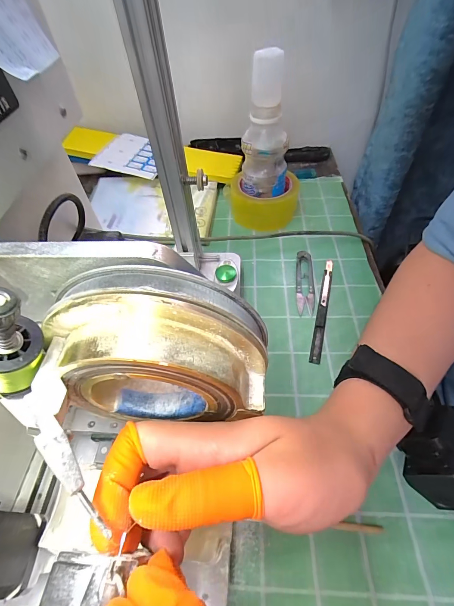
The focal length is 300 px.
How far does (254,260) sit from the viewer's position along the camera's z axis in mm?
420

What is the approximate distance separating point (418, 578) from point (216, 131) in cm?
67.1

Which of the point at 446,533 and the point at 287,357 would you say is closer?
the point at 446,533

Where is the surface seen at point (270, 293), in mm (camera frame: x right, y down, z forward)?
(55, -12, 386)

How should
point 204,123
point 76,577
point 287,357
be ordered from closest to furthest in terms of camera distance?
point 76,577
point 287,357
point 204,123

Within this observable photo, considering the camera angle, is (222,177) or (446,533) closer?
(446,533)

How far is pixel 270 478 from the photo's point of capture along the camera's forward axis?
0.428 feet

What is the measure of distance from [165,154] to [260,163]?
0.558 feet

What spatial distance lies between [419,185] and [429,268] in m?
0.453

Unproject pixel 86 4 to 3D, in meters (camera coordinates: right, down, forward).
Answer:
(-0.178, -0.378, 0.386)

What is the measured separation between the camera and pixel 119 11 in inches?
7.63

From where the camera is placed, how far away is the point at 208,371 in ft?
0.432

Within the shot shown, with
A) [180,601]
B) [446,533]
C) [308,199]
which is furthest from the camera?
[308,199]

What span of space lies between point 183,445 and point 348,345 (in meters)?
0.240

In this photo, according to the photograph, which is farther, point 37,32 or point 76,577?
point 37,32

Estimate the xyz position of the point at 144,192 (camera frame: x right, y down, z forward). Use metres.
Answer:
(-0.135, -0.180, 0.495)

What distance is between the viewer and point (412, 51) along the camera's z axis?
383 millimetres

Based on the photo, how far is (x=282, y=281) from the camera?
39.7 cm

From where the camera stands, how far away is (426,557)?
0.734ft

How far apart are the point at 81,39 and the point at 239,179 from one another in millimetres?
307

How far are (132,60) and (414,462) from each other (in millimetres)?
339

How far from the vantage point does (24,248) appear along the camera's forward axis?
0.143 meters

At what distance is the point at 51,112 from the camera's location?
0.242 metres
